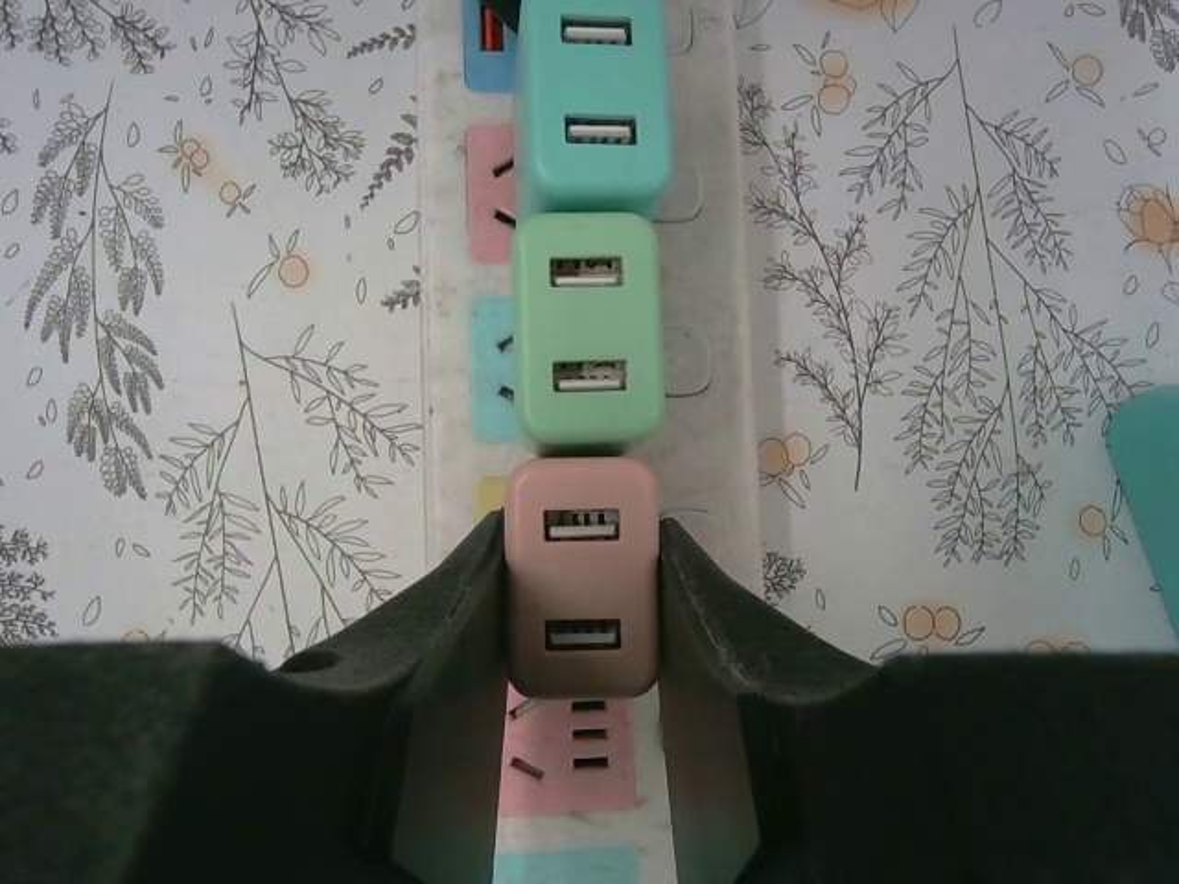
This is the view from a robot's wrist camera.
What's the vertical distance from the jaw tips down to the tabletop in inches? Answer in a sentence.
The tips are 1.9 inches up.

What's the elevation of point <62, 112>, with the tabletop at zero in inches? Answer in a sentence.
Its height is 0.0 inches.

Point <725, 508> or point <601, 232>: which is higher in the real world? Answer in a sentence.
It's point <601, 232>.

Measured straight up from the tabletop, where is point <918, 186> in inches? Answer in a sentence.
Its height is 0.0 inches.

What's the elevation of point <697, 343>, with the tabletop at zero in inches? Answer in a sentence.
Its height is 1.2 inches.

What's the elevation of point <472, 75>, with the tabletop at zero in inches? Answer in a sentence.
It's 1.2 inches up.

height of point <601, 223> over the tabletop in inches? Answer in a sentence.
Its height is 3.0 inches.

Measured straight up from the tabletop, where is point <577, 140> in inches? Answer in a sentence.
Its height is 3.0 inches.

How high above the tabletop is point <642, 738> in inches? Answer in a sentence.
Its height is 1.3 inches.

